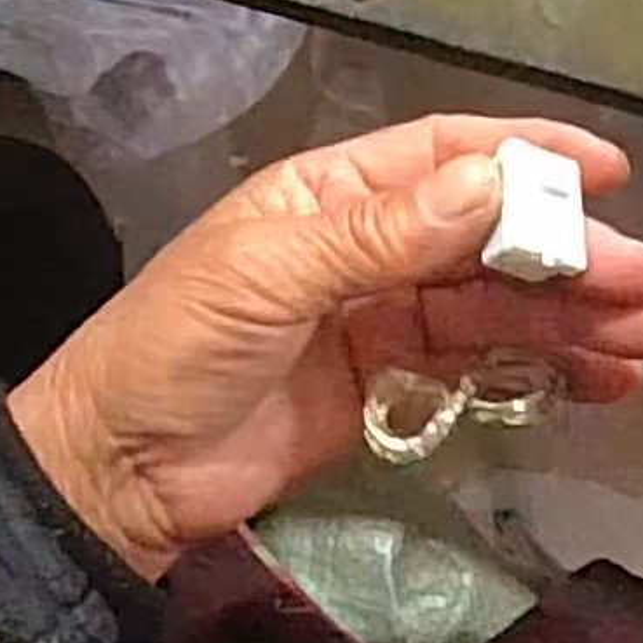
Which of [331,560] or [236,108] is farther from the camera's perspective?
[236,108]

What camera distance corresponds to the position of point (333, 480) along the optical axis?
0.471 metres

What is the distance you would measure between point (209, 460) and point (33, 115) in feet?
2.603

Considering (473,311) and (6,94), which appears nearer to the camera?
(473,311)

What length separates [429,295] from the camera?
0.272 m

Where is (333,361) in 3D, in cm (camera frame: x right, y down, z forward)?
(0.3, 0.9, 27.5)

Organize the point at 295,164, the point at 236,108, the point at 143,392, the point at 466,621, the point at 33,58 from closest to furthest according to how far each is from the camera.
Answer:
the point at 143,392 → the point at 295,164 → the point at 466,621 → the point at 33,58 → the point at 236,108

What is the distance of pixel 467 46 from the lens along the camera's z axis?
0.944 feet

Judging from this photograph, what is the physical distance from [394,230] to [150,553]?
9.6 centimetres

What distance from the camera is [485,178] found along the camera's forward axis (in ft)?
0.756

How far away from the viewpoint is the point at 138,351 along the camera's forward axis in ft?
0.801

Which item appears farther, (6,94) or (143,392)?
(6,94)

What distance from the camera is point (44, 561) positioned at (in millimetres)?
240

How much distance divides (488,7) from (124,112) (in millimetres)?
675

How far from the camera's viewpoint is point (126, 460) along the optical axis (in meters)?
0.253

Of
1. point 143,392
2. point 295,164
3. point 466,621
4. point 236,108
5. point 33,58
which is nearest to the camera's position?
point 143,392

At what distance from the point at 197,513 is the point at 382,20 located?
13.3 centimetres

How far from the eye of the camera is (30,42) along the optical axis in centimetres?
76.6

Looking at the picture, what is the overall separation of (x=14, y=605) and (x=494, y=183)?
0.431ft

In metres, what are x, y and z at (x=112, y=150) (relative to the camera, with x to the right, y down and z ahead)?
(-0.187, -0.152, 0.988)

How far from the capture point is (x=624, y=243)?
0.235 meters

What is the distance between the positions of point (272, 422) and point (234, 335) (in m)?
0.036

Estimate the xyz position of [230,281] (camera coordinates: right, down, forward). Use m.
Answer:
(-0.019, -0.009, 0.236)
